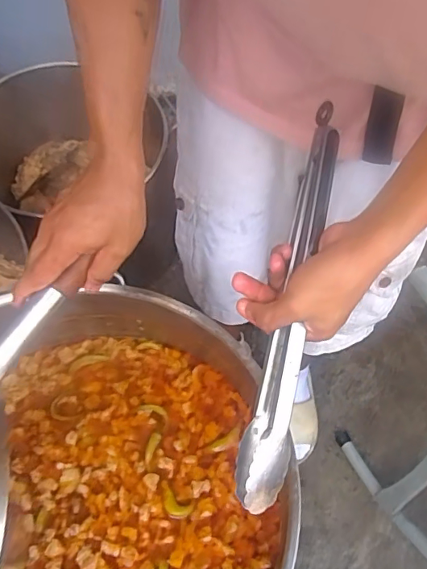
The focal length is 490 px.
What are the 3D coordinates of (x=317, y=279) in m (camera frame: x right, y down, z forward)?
(0.084, -0.003, 0.380)

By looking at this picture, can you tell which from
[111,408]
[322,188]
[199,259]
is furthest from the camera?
[199,259]

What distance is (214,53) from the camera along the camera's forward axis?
0.526m

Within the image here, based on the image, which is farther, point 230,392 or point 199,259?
point 199,259

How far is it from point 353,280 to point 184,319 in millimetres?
325

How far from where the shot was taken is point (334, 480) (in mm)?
1077

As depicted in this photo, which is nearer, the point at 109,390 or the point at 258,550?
the point at 258,550

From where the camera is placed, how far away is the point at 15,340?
0.490m

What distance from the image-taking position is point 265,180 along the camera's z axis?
64.0cm

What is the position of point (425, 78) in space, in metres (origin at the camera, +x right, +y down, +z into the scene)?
(0.137, -0.131, 0.302)

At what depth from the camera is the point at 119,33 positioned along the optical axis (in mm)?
434

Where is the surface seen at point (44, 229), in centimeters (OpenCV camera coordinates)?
(-14.9, -4.8, 48.1)

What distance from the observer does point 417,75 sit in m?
0.305

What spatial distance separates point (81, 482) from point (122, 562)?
110 millimetres

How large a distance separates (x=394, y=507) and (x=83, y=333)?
0.666m

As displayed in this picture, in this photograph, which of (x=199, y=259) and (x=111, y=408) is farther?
(x=199, y=259)

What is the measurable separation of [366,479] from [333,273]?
815 millimetres

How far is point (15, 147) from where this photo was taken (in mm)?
1203

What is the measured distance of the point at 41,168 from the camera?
1.256 meters

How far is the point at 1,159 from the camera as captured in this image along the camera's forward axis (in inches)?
46.59

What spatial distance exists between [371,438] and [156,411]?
2.107 ft

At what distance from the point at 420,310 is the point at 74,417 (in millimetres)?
939

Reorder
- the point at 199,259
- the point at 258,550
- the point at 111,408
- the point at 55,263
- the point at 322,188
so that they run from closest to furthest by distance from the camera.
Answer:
the point at 322,188, the point at 55,263, the point at 258,550, the point at 111,408, the point at 199,259
